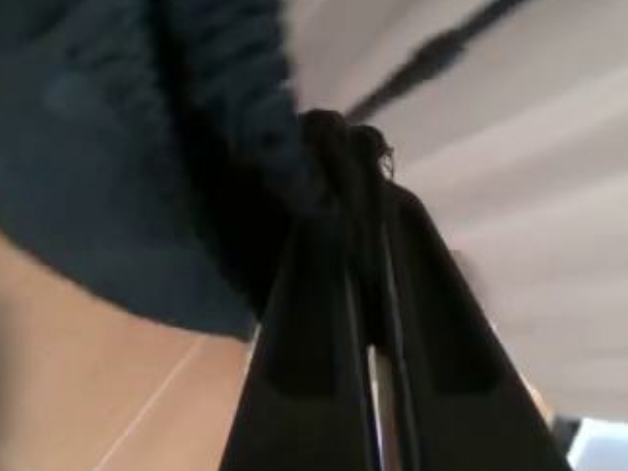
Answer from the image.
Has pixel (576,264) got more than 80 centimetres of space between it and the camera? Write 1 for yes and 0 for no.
1

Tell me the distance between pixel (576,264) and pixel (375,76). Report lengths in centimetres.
48.7

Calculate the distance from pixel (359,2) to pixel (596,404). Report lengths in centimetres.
106.0

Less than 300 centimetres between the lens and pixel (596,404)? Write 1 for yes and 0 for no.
1

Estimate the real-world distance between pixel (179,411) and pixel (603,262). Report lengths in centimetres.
81.7

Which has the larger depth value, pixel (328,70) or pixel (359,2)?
pixel (328,70)

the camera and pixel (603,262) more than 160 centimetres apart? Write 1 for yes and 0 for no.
0

